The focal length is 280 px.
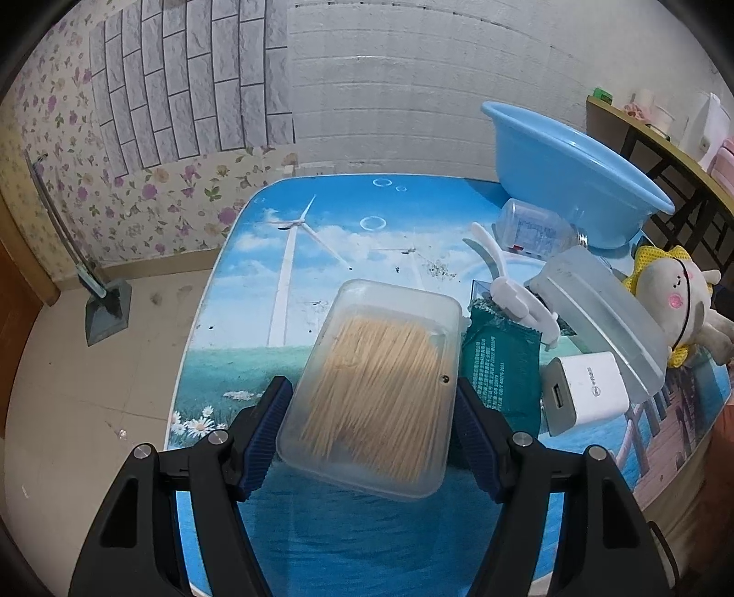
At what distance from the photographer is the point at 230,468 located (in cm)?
6.3

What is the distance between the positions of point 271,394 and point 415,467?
0.07 m

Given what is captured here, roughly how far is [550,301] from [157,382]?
97.1 cm

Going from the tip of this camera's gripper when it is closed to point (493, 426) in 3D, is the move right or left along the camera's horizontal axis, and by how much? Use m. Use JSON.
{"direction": "right", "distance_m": 0.041}

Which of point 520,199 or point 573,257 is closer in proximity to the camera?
point 573,257

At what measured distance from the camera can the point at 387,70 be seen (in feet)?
1.67

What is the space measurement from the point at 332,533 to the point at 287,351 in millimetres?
94

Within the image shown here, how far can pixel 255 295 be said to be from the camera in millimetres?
169

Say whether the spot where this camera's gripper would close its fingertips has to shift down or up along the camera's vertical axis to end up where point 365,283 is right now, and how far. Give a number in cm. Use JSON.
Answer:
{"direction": "up", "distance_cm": 4.9}

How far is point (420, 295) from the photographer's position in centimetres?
16.2

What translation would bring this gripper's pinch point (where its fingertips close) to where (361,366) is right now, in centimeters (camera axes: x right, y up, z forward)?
(-0.3, 0.7, -0.1)

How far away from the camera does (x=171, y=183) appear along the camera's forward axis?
2.176ft

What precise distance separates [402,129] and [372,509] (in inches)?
31.12

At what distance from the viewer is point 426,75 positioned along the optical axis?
0.52 meters

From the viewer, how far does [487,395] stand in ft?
0.39

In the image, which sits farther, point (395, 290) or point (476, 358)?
point (395, 290)

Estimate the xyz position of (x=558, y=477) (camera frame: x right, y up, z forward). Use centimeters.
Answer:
(5.5, -5.0, 5.7)

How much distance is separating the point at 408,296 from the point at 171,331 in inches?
37.12

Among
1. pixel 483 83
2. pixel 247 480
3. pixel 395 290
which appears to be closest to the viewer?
pixel 247 480

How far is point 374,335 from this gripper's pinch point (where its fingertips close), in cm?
2.3

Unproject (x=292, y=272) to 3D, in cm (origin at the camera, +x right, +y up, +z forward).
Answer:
(-5.1, 2.3, 18.3)

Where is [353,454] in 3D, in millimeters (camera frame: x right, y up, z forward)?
(-6, -62, 108)

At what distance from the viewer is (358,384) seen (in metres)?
0.12

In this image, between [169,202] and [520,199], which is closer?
[520,199]

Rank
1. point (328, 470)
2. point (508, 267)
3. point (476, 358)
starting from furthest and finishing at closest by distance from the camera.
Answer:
point (508, 267) → point (476, 358) → point (328, 470)

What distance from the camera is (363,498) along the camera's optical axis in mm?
98

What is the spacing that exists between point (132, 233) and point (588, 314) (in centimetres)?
124.7
